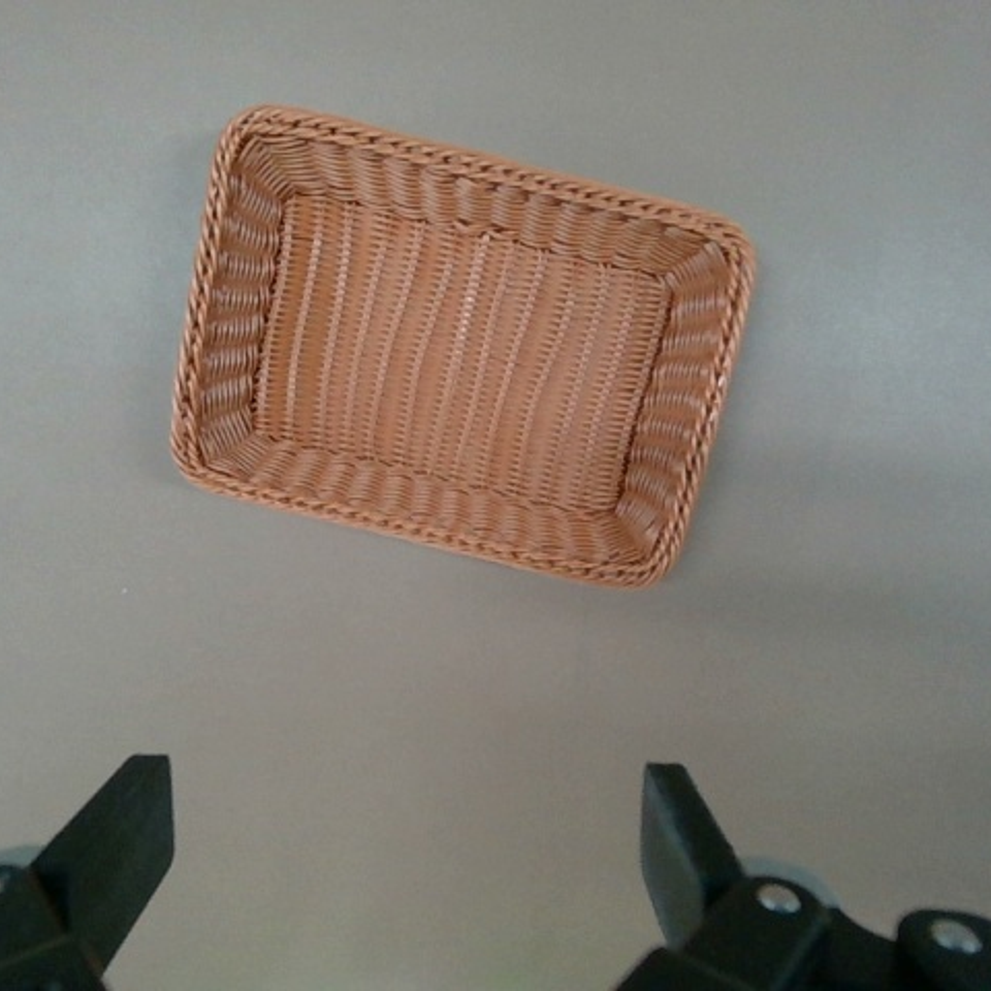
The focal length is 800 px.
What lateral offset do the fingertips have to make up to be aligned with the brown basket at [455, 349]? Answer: Right: 0.7 centimeters.
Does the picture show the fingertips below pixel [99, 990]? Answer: No.
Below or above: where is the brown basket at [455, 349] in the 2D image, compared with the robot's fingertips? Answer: Above.
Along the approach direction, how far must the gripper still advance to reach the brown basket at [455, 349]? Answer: 41.6 centimeters.
